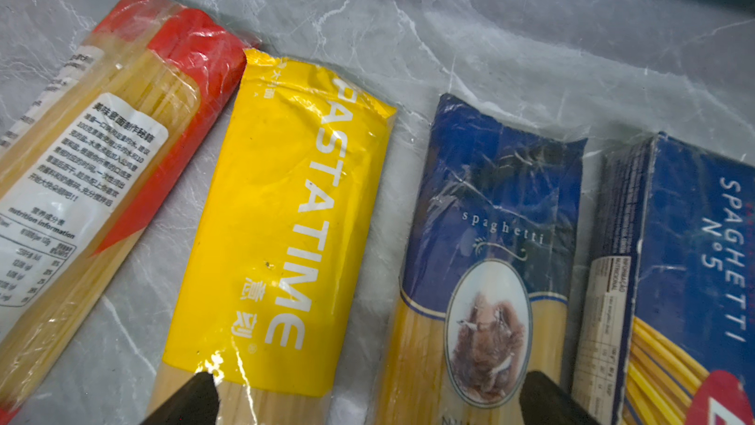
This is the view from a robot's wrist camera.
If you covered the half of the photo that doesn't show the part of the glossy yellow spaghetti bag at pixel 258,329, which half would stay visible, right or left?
left
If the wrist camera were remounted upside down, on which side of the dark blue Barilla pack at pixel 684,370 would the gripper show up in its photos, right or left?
right
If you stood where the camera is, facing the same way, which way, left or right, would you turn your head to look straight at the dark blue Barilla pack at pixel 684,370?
right
